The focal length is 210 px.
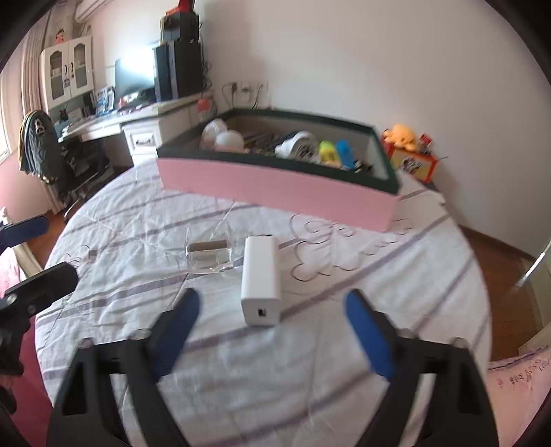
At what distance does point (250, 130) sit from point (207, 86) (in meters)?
1.131

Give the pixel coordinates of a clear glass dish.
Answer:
(208, 256)

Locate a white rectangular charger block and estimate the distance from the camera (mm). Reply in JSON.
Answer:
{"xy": [260, 283], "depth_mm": 119}

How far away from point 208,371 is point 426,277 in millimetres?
197

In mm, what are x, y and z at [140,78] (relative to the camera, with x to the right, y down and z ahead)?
(-925, -1109, 971)

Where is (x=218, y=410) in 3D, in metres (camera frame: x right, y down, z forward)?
(-0.031, 0.102, 0.090)

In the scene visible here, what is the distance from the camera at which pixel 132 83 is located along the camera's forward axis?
0.997 meters

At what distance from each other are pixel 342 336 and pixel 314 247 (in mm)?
84

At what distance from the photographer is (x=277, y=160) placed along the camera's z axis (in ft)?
0.631

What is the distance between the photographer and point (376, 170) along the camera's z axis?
0.261m

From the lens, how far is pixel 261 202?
22.7 cm

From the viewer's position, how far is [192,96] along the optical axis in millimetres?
970

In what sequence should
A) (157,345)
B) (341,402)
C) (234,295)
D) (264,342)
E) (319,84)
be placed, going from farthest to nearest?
(319,84)
(234,295)
(264,342)
(341,402)
(157,345)

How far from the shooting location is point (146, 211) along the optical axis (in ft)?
0.717

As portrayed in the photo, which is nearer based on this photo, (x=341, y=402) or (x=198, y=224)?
(x=341, y=402)

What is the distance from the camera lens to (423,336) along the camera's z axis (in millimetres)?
118

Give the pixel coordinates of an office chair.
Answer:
(45, 151)

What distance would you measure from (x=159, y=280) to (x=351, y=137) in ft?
1.262

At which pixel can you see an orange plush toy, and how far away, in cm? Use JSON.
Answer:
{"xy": [402, 135], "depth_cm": 87.5}

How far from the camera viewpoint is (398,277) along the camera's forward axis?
0.523 feet

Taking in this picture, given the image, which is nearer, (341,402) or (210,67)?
(341,402)
